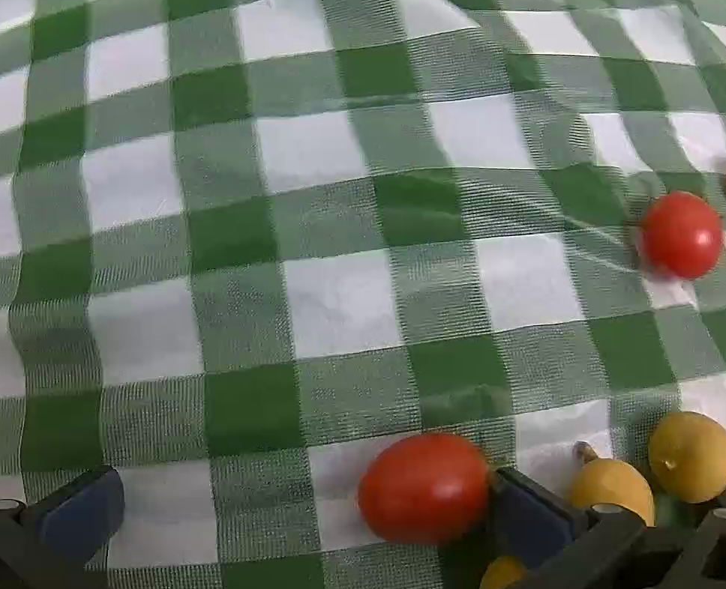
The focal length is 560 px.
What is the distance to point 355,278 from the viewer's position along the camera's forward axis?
0.553 ft

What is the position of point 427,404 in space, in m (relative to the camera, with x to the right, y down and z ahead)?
(0.019, 0.031, 0.157)

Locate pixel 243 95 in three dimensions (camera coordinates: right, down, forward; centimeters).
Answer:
(-4.1, -7.1, 18.5)

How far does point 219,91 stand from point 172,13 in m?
0.047

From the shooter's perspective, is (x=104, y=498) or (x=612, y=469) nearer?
(x=104, y=498)

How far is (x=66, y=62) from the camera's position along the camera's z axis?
0.188m

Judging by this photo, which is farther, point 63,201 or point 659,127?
point 659,127

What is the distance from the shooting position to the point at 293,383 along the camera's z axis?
0.156 m

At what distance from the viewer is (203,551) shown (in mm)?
136

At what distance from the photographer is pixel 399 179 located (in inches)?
7.09

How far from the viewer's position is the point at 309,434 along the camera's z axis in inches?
5.94

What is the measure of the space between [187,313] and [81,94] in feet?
0.335

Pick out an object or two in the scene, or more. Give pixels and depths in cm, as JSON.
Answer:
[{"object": "oval red tomato", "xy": [425, 487], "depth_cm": 12.9}]

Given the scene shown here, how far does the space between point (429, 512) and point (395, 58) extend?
0.154m

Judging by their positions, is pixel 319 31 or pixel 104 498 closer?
pixel 104 498

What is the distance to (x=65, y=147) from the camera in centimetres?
17.7

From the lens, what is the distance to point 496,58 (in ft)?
0.643

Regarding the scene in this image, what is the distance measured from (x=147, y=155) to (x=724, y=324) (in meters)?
0.213
